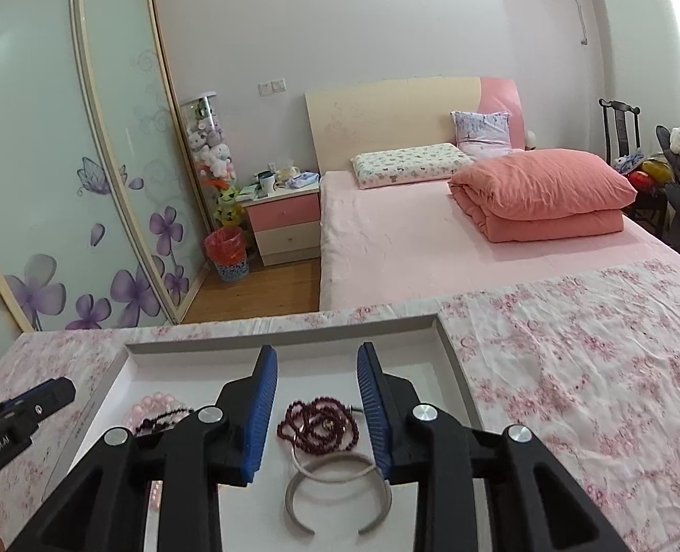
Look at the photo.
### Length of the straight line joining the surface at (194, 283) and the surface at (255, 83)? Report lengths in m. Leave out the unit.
1.357

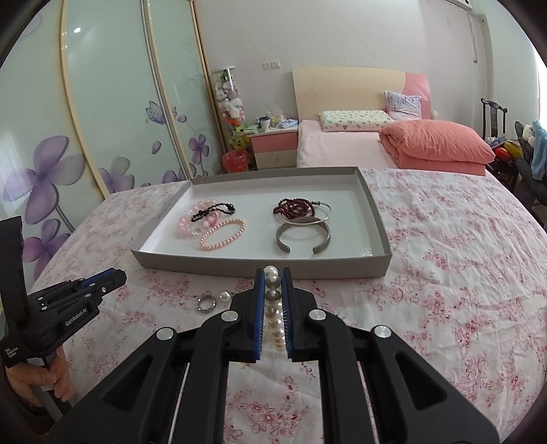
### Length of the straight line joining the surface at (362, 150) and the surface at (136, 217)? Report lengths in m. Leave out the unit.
1.278

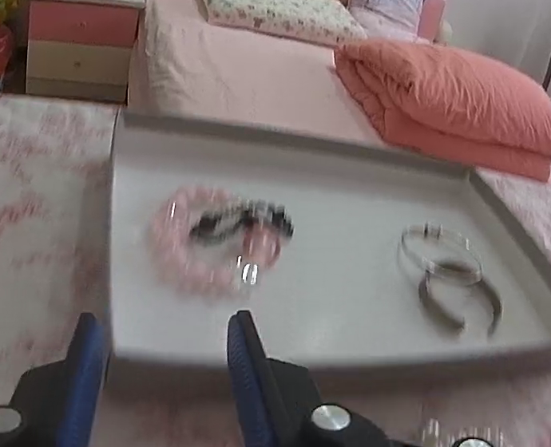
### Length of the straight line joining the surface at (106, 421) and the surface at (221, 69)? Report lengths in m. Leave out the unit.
1.281

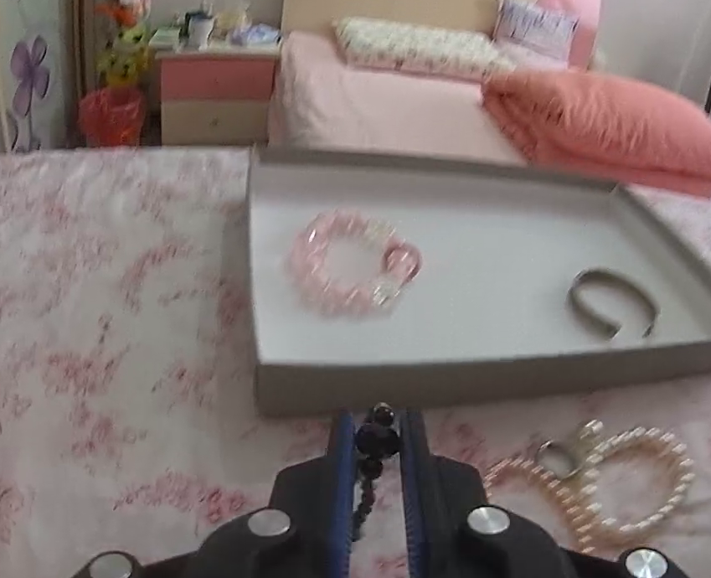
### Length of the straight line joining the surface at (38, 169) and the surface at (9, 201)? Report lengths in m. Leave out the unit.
0.053

